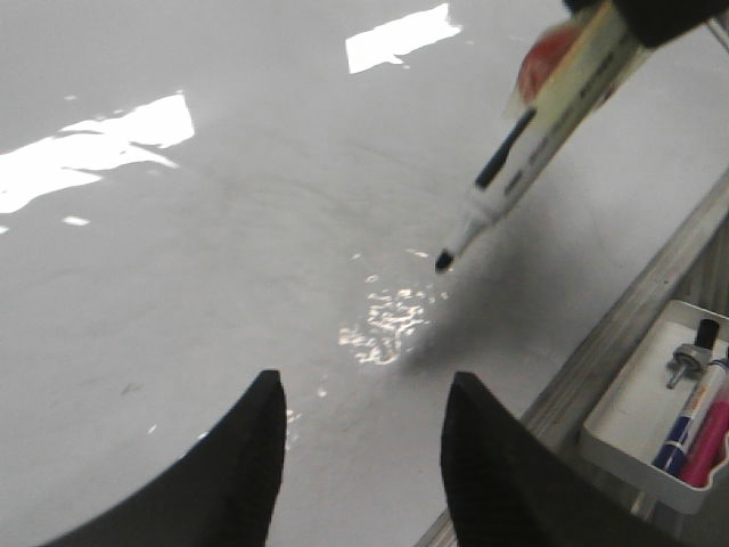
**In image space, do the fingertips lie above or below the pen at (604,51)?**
In the picture, the fingertips are below the pen at (604,51).

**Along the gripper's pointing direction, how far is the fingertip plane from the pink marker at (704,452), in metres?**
The fingertips would come level with the pink marker at (704,452) after a forward move of 0.229 m.

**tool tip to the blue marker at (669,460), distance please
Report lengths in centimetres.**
Right now, the blue marker at (669,460) is 37.8 cm from the gripper tips.

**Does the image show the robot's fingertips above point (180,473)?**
Yes.

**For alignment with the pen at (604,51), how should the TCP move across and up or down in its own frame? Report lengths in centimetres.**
In the end effector's frame, pointing the fingers straight at the pen at (604,51) calls for a shift of 6.7 cm right and 6.8 cm up.

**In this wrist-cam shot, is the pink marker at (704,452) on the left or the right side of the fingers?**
For alignment with the pink marker at (704,452), the direction of travel is right.

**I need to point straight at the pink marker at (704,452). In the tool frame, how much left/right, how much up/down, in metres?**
The in-plane displacement from the gripper axis to the pink marker at (704,452) amounts to 0.247 m right and 0.206 m down.

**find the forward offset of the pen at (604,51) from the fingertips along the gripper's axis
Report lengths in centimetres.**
The fingertips would come level with the pen at (604,51) after a forward move of 6.6 cm.

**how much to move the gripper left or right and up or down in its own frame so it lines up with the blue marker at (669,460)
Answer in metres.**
The in-plane displacement from the gripper axis to the blue marker at (669,460) amounts to 0.220 m right and 0.209 m down.

